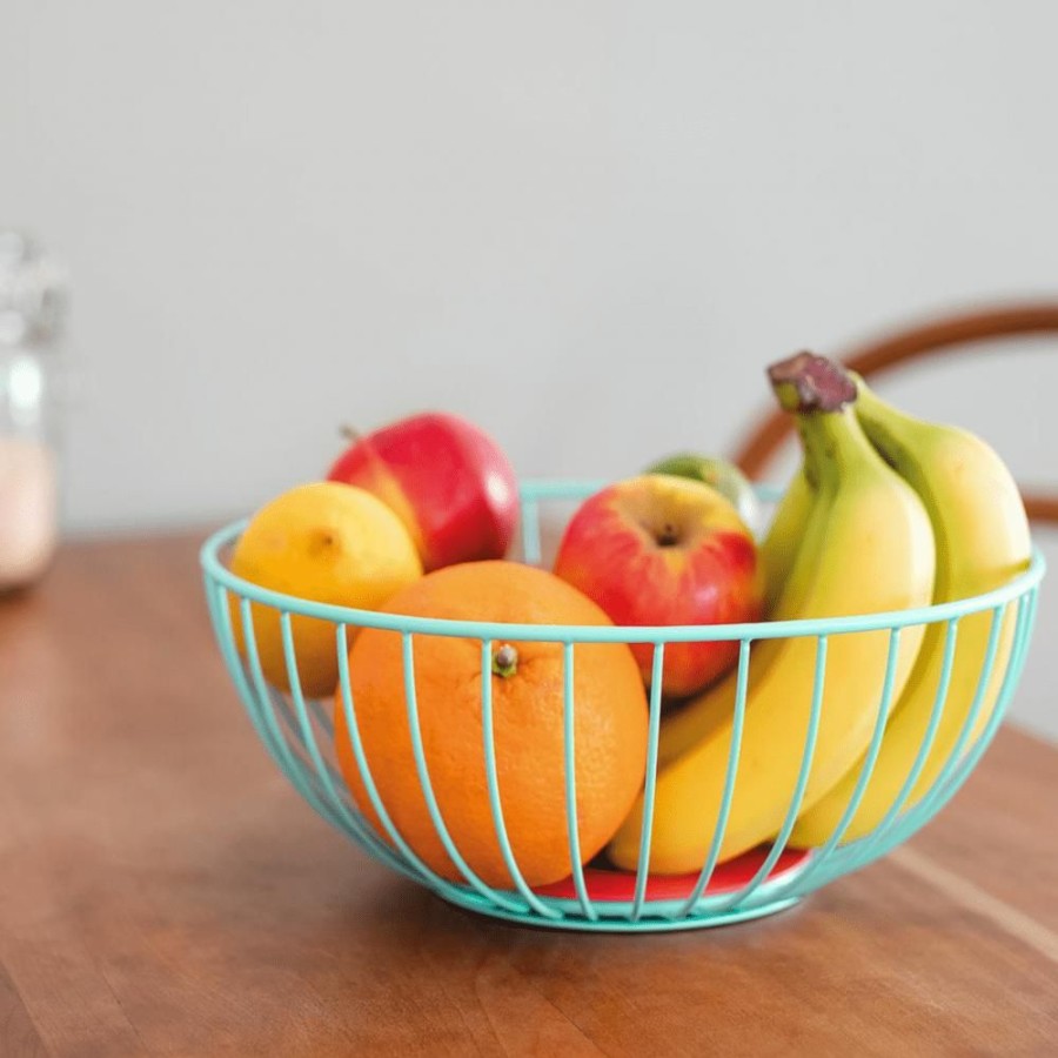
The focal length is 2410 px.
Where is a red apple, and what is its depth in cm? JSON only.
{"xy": [665, 568], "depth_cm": 79.6}
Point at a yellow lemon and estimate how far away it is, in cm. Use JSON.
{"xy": [320, 569], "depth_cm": 81.0}
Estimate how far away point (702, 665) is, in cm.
80.2
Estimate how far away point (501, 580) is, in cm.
76.6
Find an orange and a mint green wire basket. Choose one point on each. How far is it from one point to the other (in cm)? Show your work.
Orange: pixel (511, 725), depth ≈ 75.2 cm
Mint green wire basket: pixel (583, 910), depth ≈ 79.1 cm
Difference in the image plane ≈ 6.8 cm
Depth difference = 79.1 − 75.2 = 3.9 cm
Distance = √(difference in the image plane² + depth difference²) = √(6.8² + 3.9²) = 7.8 cm
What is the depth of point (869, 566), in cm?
79.4
